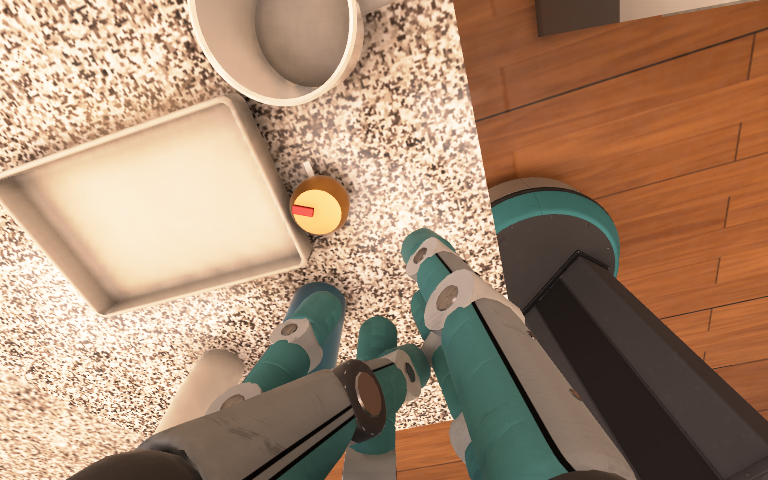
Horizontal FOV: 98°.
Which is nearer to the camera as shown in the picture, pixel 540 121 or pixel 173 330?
pixel 173 330

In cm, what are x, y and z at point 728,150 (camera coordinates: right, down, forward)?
(123.2, -32.0, 120.8)

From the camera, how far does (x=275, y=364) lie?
4.54 inches

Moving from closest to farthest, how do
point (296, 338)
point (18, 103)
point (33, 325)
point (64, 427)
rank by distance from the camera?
point (296, 338) < point (18, 103) < point (33, 325) < point (64, 427)

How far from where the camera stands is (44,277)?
37.0cm

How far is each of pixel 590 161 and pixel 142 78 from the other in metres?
1.357

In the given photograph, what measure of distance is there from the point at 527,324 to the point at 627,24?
3.355 ft

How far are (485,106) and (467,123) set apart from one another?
97.0cm

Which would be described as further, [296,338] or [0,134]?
[0,134]

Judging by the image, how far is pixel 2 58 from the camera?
272mm

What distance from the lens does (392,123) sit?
0.956 feet

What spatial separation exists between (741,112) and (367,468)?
1682 millimetres

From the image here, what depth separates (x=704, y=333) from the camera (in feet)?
5.251

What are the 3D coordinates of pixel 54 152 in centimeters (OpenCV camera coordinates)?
(-29.9, -7.9, 30.7)

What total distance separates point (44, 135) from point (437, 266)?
38.8 cm

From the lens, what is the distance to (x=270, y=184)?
0.287 m

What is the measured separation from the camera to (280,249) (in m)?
0.345

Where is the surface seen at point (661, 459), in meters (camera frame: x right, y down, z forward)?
(0.553, 0.437, 0.673)

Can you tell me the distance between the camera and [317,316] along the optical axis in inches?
5.42

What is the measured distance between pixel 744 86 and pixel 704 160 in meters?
0.246

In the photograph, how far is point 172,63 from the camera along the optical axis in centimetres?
27.2

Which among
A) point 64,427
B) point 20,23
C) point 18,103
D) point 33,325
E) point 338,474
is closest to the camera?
point 20,23

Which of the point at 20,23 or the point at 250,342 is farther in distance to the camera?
the point at 250,342
